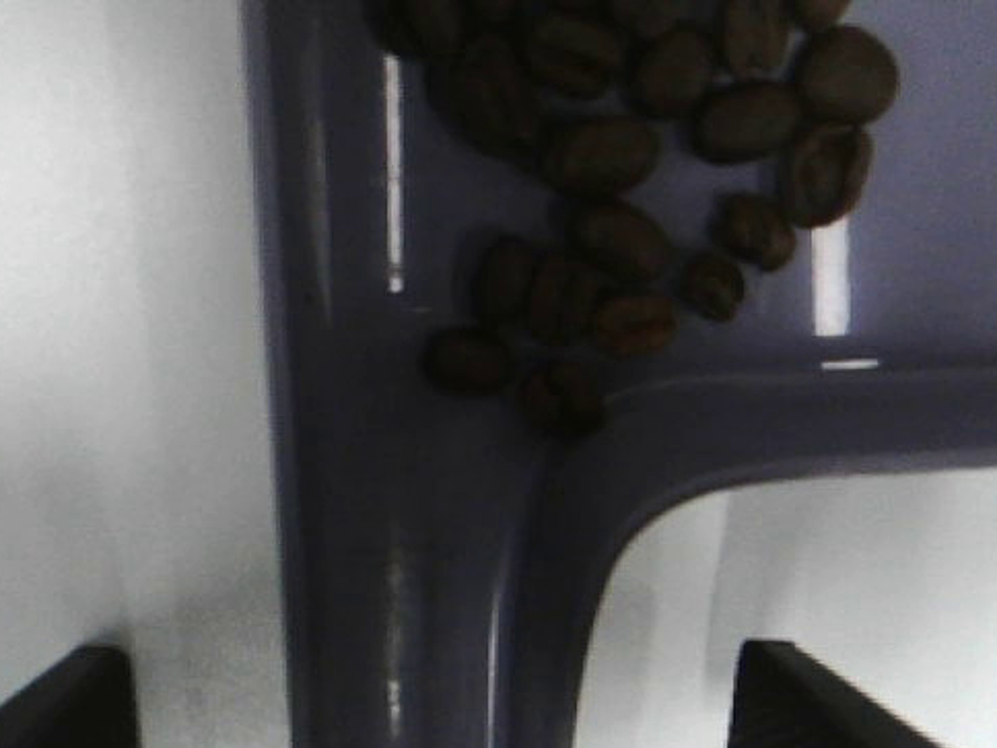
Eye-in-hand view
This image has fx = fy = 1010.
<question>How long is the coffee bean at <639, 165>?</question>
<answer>14 mm</answer>
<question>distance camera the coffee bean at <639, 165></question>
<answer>118 mm</answer>
